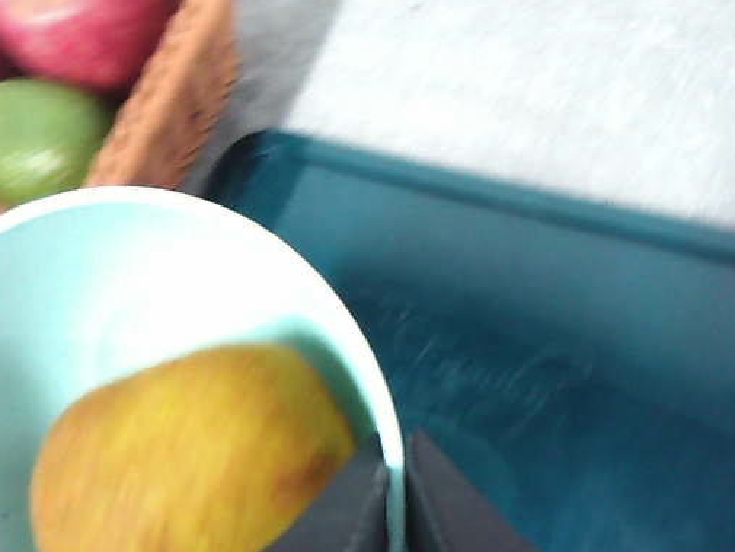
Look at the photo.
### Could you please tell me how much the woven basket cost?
Can't tell from the photo

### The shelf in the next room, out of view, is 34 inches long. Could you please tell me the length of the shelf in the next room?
34 inches

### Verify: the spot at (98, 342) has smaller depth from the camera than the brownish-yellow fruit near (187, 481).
No

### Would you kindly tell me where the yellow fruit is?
The yellow fruit is in the light-coloured bowl.

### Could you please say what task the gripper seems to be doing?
Moving or holding a bowl

